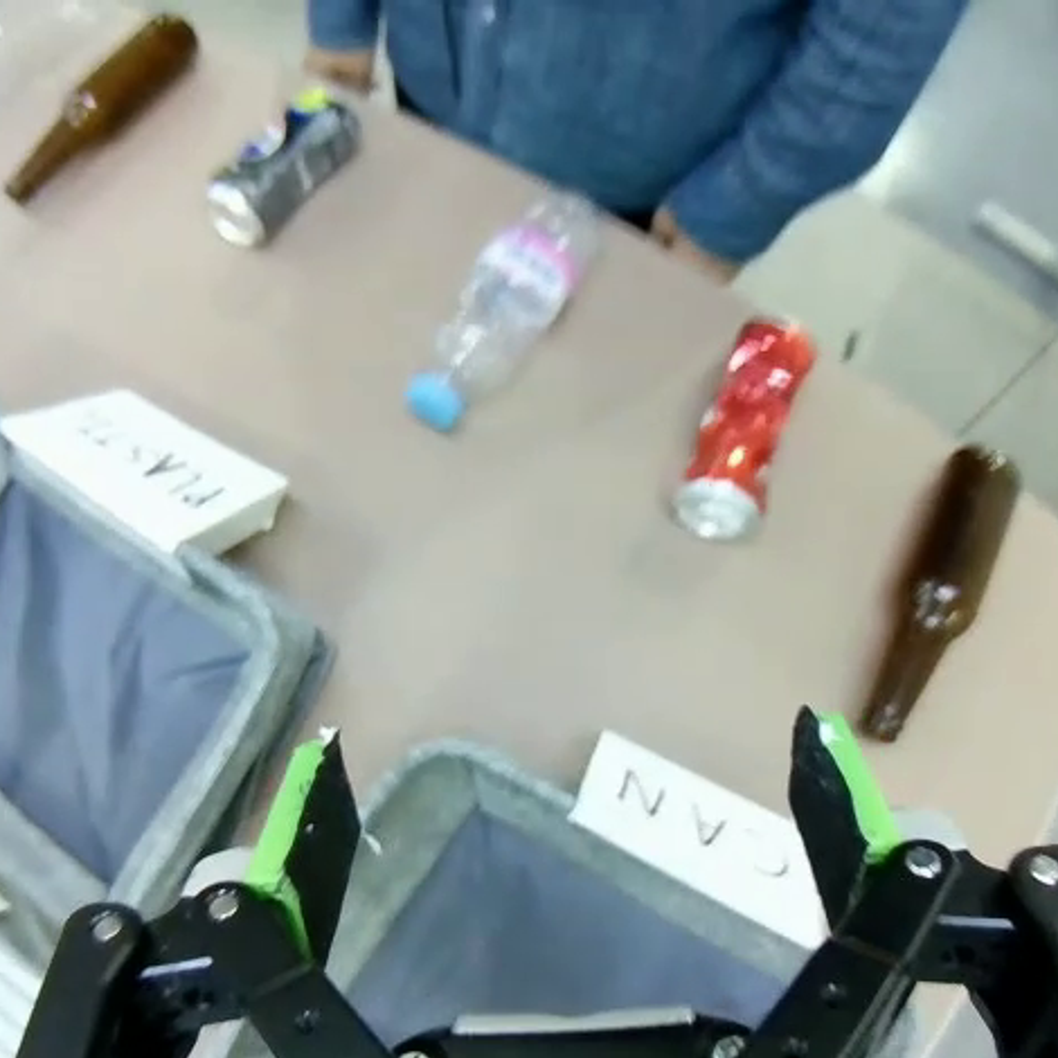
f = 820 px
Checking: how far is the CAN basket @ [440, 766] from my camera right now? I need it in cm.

35.7 centimeters

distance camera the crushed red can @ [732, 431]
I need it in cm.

44.7 centimeters

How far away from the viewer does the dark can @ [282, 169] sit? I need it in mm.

472 millimeters

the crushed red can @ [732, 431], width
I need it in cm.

4.7 centimeters

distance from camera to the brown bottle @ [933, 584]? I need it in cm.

43.6 centimeters

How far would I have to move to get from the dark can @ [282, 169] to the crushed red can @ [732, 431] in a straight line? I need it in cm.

32.8 centimeters

